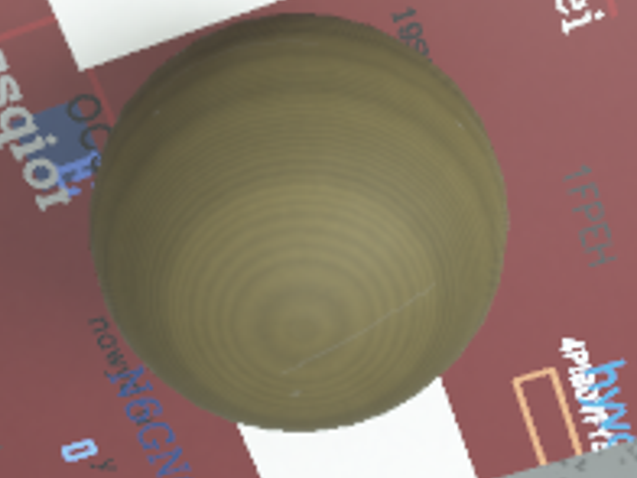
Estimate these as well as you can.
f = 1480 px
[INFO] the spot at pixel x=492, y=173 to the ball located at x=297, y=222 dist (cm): 2.2
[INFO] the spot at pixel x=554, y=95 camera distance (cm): 15.9
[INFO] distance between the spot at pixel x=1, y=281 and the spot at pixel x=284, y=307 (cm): 5.4
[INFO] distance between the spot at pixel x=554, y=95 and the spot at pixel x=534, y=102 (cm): 0.2
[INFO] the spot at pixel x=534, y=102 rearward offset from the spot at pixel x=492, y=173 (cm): 2.5
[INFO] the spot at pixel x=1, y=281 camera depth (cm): 16.7
